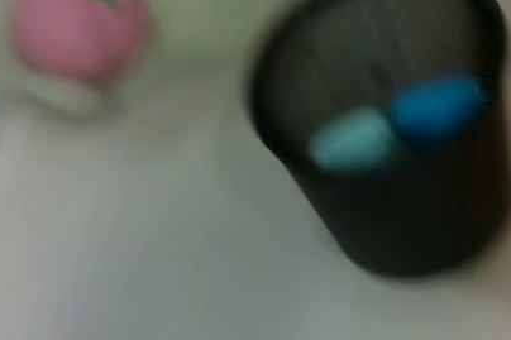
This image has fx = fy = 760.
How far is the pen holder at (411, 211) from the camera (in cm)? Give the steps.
Real size ≈ 8.3 cm
Opposite edges: (253, 122), (504, 114)
Size in pixels = √((504 − 253)² + (122 − 114)²) = 251 px
Distance = focal length × real size ÷ size in pixels = 760 × 8.3 ÷ 251 = 25.1 cm
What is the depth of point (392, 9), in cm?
27.3
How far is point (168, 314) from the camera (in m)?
0.345
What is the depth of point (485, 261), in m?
0.312
